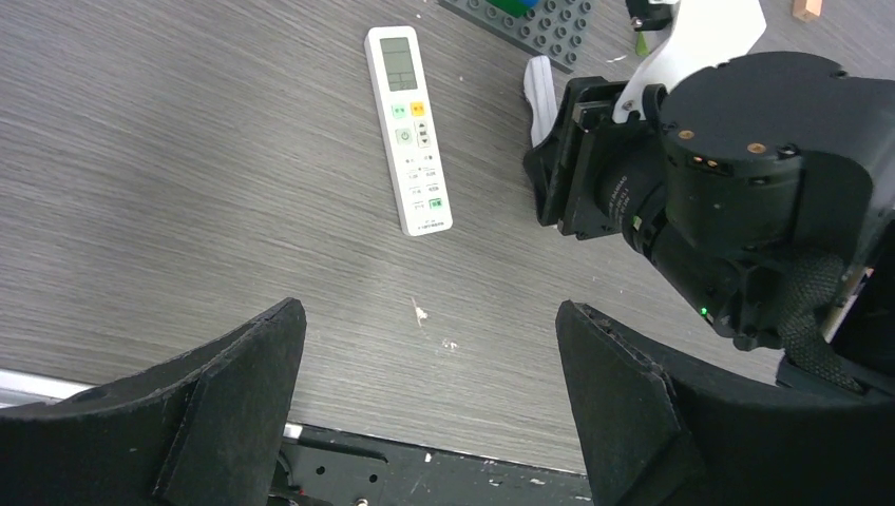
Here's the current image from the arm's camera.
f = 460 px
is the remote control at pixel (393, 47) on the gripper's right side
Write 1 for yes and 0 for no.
0

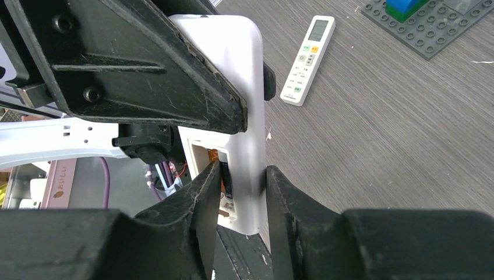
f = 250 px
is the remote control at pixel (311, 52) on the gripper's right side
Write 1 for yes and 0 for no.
1

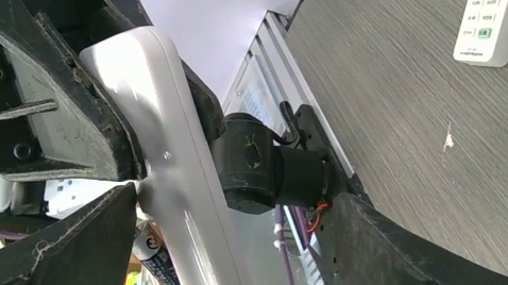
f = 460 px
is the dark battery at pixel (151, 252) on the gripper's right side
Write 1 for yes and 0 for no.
0

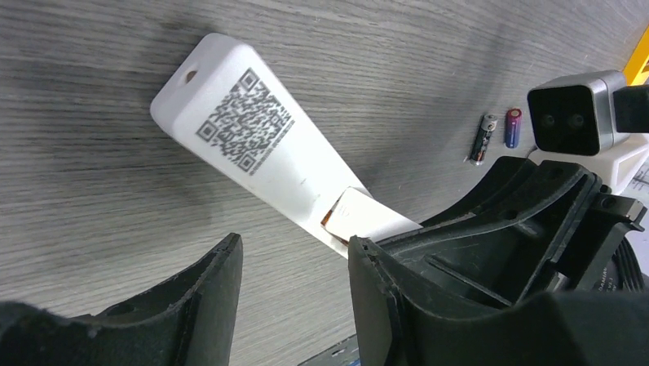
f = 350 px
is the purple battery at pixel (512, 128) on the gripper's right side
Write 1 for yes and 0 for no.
1

